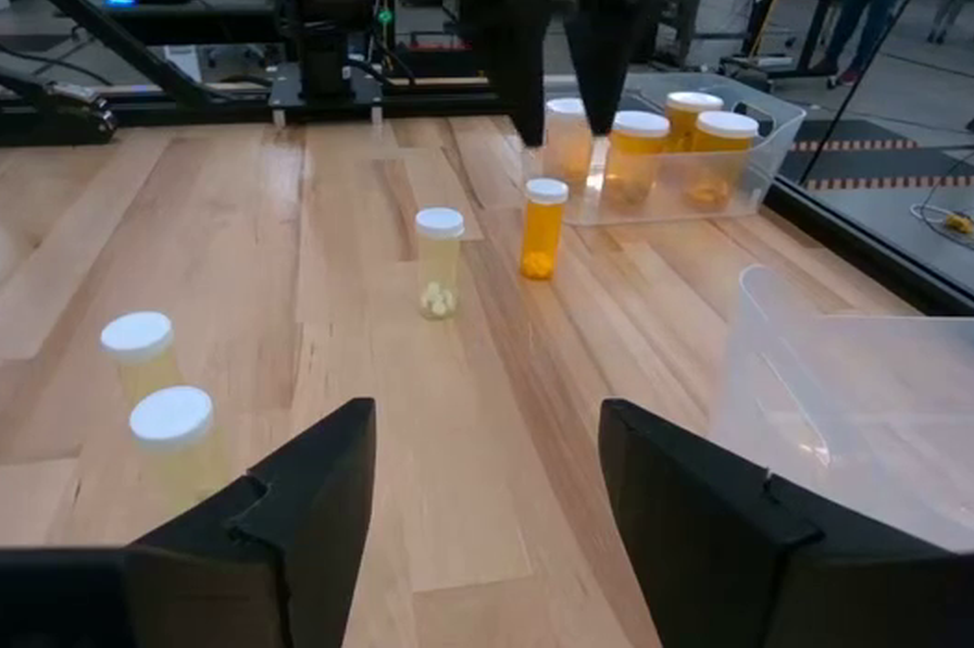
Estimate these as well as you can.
[request] Report the depth value at the white cap at pixel (136, 336). I need it in mm. No need to be exact. Just the number.
[reply] 244
[request] For a two-finger grasp, how wide is the white cap at pixel (136, 336)? I need it in mm. No need to be exact. Just the number.
[reply] 26
